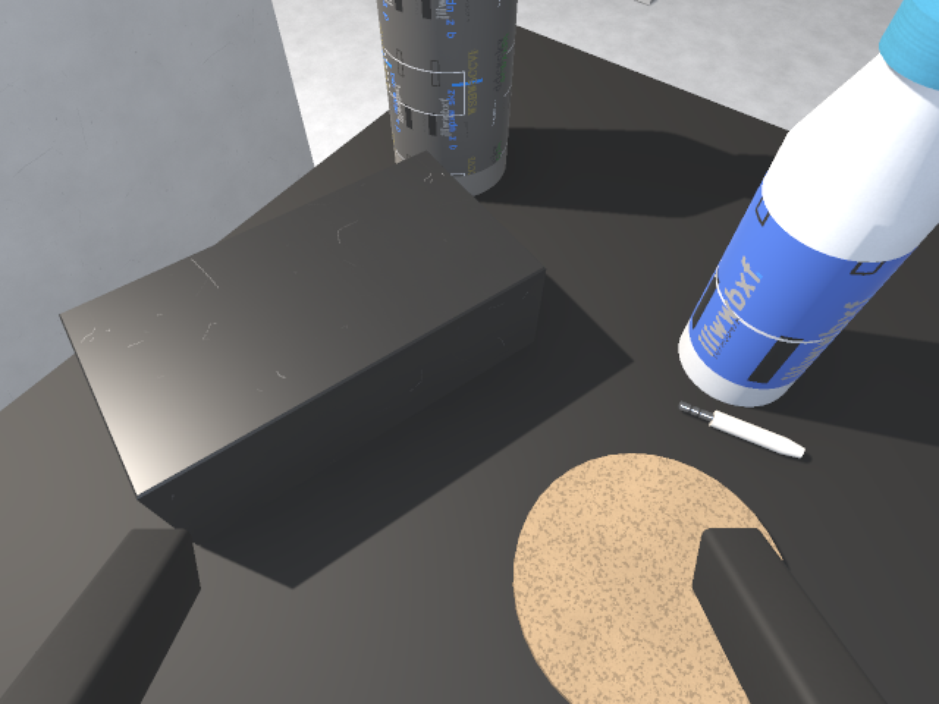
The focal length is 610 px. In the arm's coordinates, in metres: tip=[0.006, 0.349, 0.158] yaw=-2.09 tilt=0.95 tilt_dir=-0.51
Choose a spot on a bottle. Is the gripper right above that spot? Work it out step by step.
Bottle: pixel (825, 222)
Going straight down, the gripper lands at: (455, 634)
Gap right in the image ≈ 0.106 m
Gap up in the image ≈ 0.092 m
Image right, in the arm's axes = (cos(yaw), sin(yaw)) = (cos(-2.09), sin(-2.09)) = (-0.496, -0.868)
Image up, in the arm's axes = (-sin(yaw), cos(yaw)) = (0.868, -0.496)
Move = gap right × image right + gap up × image up = 0.106 × (-0.496, -0.868) + 0.092 × (0.868, -0.496) = (0.027, -0.138) m
New position = tip + move = (0.006, 0.349) + (0.027, -0.138) = (0.033, 0.211) m
Length of the move = √(0.027² + (-0.138)²) = 0.141 m
Lined up (within 0.02 m)? 0.141 ≥ 0.02, so no
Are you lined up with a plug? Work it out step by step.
Plug: pixel (746, 431)
Going straight down, the gripper lands at: (455, 634)
Gap right in the image ≈ 0.115 m
Gap up in the image ≈ 0.071 m
Image right, in the arm's axes = (cos(yaw), sin(yaw)) = (cos(-2.09), sin(-2.09)) = (-0.496, -0.868)
Image up, in the arm's axes = (-sin(yaw), cos(yaw)) = (0.868, -0.496)
Move = gap right × image right + gap up × image up = 0.115 × (-0.496, -0.868) + 0.071 × (0.868, -0.496) = (0.005, -0.135) m
New position = tip + move = (0.006, 0.349) + (0.005, -0.135) = (0.011, 0.214) m
Length of the move = √(0.005² + (-0.135)²) = 0.135 m
Lined up (within 0.02 m)? 0.135 ≥ 0.02, so no
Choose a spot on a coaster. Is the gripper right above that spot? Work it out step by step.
Coaster: pixel (625, 583)
Going straight down, the gripper lands at: (455, 634)
Gap right in the image ≈ 0.059 m
Gap up in the image ≈ 0.015 m
Image right, in the arm's axes = (cos(yaw), sin(yaw)) = (cos(-2.09), sin(-2.09)) = (-0.496, -0.868)
Image up, in the arm's axes = (-sin(yaw), cos(yaw)) = (0.868, -0.496)
Move = gap right × image right + gap up × image up = 0.059 × (-0.496, -0.868) + 0.015 × (0.868, -0.496) = (-0.016, -0.059) m
New position = tip + move = (0.006, 0.349) + (-0.016, -0.059) = (-0.010, 0.290) m
Length of the move = √((-0.016)² + (-0.059)²) = 0.061 m
Lined up (within 0.02 m)? 0.061 ≥ 0.02, so no
